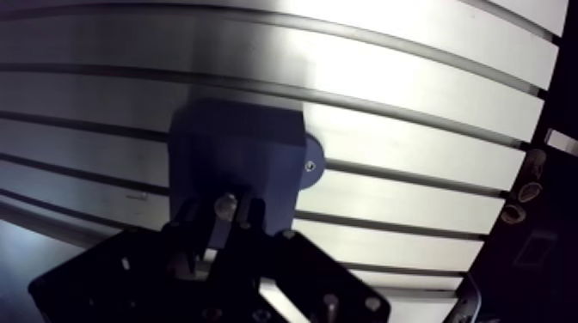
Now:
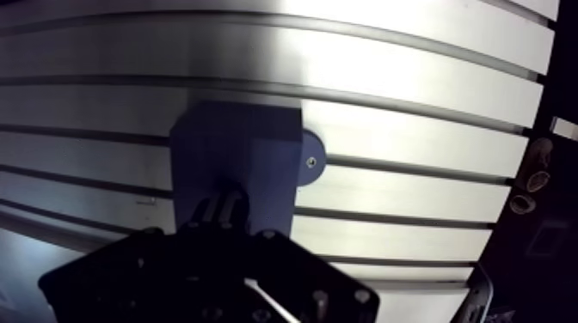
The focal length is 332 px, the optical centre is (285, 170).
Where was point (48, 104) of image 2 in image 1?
[44, 93]
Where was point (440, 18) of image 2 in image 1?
[446, 28]
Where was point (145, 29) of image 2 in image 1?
[148, 22]
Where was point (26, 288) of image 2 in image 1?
[13, 277]
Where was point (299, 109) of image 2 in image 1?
[301, 112]
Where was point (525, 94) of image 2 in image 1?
[526, 109]
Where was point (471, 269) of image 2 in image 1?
[461, 279]
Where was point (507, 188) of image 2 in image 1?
[502, 201]
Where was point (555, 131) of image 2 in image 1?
[549, 142]
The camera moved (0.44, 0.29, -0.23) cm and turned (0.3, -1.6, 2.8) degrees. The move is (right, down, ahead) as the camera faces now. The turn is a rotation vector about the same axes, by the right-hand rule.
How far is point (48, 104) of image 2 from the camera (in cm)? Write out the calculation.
Match in image 1: (44, 93)
Lens distortion: too large to triangulate
Depth by eye ~ 23.9 cm
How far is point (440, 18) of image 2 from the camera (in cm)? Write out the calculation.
Match in image 1: (446, 28)
Lens distortion: too large to triangulate
Depth by eye ~ 20.0 cm
